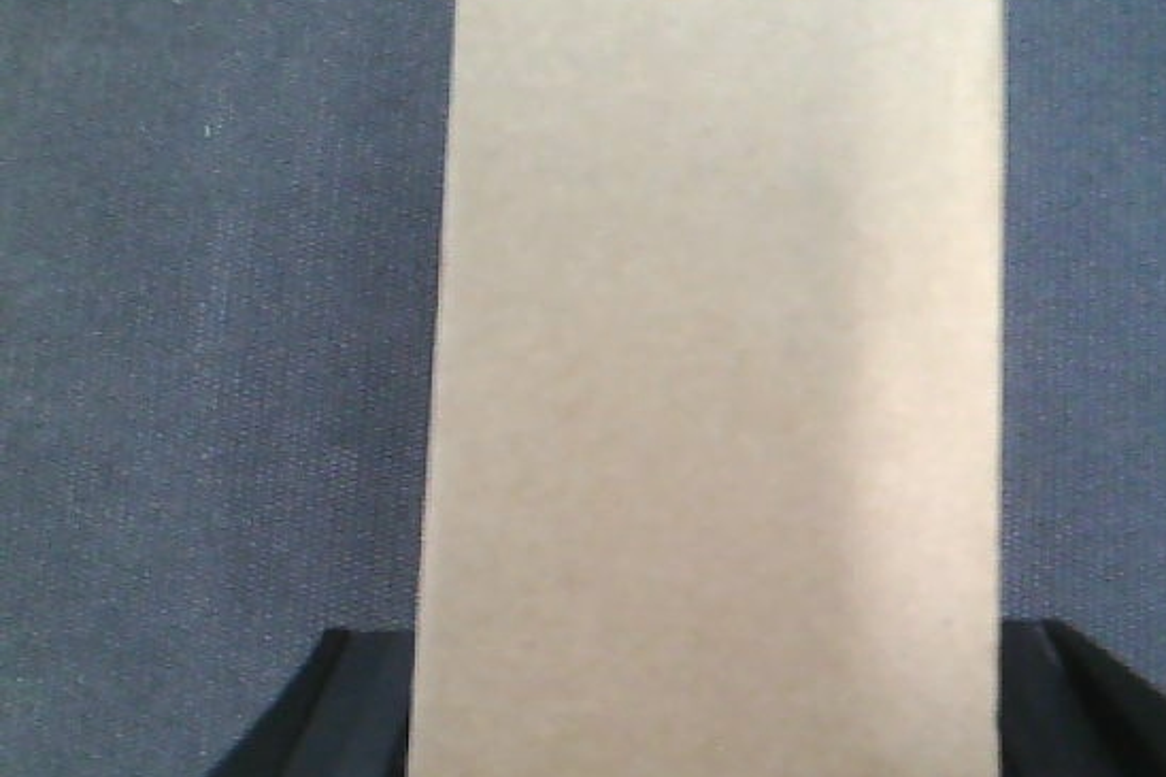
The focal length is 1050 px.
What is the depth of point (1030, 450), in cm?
25.2
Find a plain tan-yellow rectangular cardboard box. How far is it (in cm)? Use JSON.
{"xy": [711, 584], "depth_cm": 8.4}
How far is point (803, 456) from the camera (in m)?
0.085
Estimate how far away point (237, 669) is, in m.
0.247
